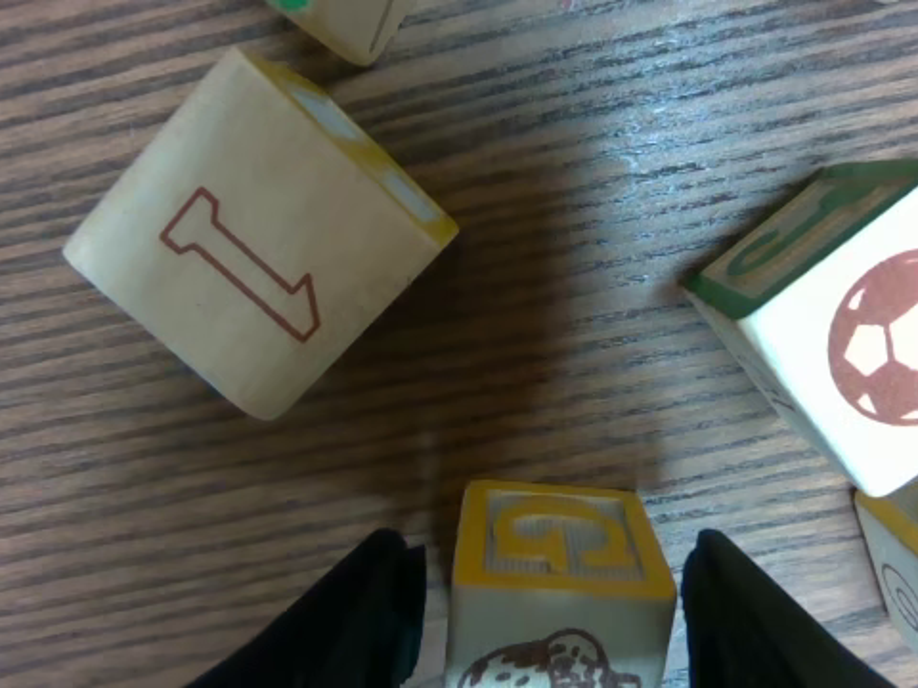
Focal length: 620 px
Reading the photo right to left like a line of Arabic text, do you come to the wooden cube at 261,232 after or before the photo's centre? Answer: after
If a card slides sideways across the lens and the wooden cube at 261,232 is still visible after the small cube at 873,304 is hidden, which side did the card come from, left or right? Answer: right
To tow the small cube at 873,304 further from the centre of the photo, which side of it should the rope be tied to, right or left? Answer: right
